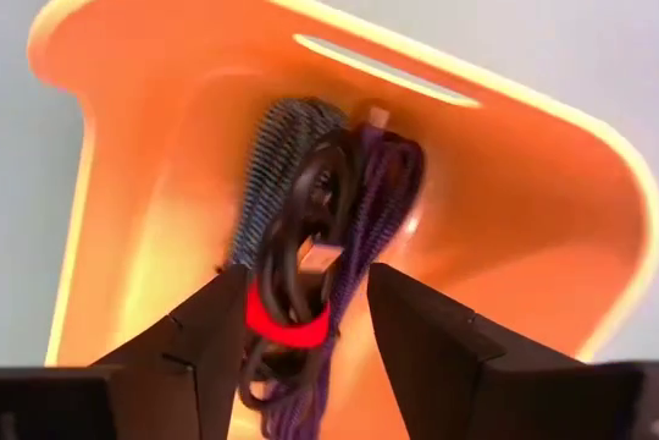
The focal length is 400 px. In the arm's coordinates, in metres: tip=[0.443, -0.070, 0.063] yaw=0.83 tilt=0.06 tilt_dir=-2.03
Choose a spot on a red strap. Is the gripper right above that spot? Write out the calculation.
Red strap: pixel (302, 336)
Spot straight below the gripper: (315, 247)
Error right in the picture ≈ -0.003 m
Error up in the picture ≈ -0.032 m
Picture right, in the arm's axes = (cos(yaw), sin(yaw)) = (cos(0.83), sin(0.83)) = (0.675, 0.738)
Picture up, in the arm's axes = (-sin(yaw), cos(yaw)) = (-0.738, 0.675)
Move = error right × picture right + error up × picture up = -0.003 × (0.675, 0.738) + (-0.032) × (-0.738, 0.675) = (0.022, -0.024) m
Target = tip + move = (0.443, -0.070) + (0.022, -0.024) = (0.465, -0.094) m
Distance to move = √(0.022² + (-0.024)²) = 0.033 m
Lined up (within 0.02 m)? 0.033 ≥ 0.02, so no
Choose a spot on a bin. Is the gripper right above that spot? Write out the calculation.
Bin: pixel (530, 236)
Spot straight below the gripper: (315, 247)
Error right in the picture ≈ 0.068 m
Error up in the picture ≈ 0.006 m
Picture right, in the arm's axes = (cos(yaw), sin(yaw)) = (cos(0.83), sin(0.83)) = (0.675, 0.738)
Picture up, in the arm's axes = (-sin(yaw), cos(yaw)) = (-0.738, 0.675)
Move = error right × picture right + error up × picture up = 0.068 × (0.675, 0.738) + 0.006 × (-0.738, 0.675) = (0.041, 0.054) m
Target = tip + move = (0.443, -0.070) + (0.041, 0.054) = (0.484, -0.016) m
Distance to move = √(0.041² + 0.054²) = 0.068 m
Lined up (within 0.02 m)? 0.068 ≥ 0.02, so no
